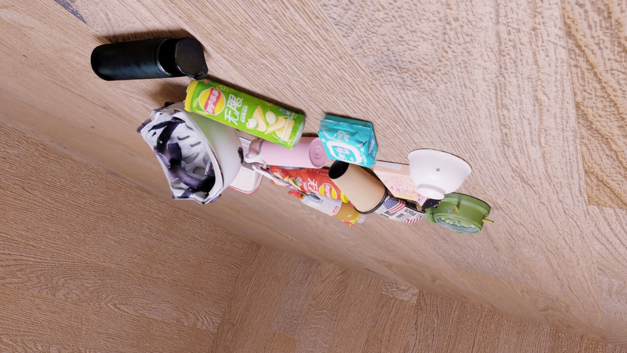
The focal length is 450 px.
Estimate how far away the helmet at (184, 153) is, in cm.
98.1
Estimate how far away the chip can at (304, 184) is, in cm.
112.5
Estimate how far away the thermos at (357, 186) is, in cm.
101.7
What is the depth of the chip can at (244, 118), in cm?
84.1
